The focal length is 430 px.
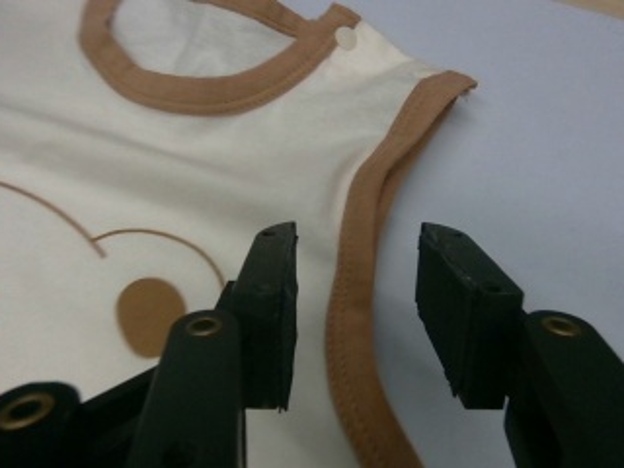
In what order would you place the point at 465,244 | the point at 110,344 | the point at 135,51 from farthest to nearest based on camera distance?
1. the point at 135,51
2. the point at 110,344
3. the point at 465,244

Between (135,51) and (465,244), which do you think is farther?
(135,51)

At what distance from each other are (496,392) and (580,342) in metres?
0.016

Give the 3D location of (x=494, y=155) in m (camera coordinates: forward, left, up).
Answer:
(0.148, -0.065, 0.028)

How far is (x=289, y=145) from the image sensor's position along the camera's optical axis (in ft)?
0.493

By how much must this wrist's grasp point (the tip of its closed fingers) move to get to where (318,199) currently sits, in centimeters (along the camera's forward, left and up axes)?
(2.8, 0.9, 1.8)

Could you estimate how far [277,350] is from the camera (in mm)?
71

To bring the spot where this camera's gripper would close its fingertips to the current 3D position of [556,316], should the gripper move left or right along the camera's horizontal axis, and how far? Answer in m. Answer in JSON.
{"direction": "right", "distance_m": 0.029}

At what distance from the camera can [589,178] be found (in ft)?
0.472

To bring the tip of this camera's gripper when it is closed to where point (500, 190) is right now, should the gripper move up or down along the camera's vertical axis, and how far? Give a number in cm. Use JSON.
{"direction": "up", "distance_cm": 2.1}

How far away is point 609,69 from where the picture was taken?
6.51 inches

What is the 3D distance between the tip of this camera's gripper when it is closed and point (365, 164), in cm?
4.2

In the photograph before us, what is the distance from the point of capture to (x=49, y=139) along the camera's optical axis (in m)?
0.153

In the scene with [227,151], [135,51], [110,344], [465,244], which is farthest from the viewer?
[135,51]

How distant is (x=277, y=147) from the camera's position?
0.492ft

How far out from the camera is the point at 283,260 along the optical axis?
0.085 m

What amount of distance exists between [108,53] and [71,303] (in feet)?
0.339

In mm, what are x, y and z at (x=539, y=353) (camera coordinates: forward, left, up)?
(62, -34, -18)

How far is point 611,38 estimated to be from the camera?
0.567ft

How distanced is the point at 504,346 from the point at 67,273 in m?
0.123

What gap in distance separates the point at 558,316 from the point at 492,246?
0.066 m

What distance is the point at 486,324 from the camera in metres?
0.070

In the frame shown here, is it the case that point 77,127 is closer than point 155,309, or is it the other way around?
point 155,309

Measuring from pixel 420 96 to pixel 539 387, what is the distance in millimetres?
116

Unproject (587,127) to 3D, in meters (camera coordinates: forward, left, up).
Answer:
(0.153, -0.102, 0.039)

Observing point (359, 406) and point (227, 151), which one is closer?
point (359, 406)
